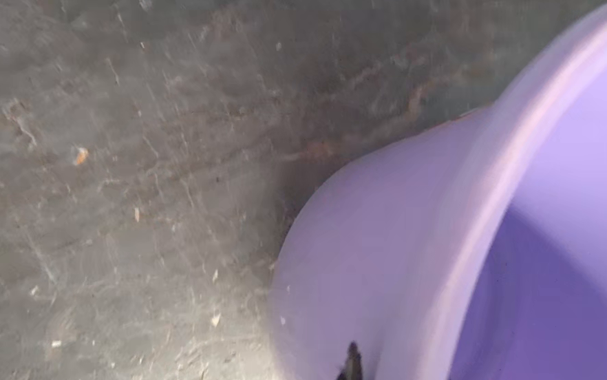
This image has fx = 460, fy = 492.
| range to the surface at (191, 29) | 27.6 cm |
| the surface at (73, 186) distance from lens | 26.9 cm |
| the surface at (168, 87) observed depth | 27.6 cm |
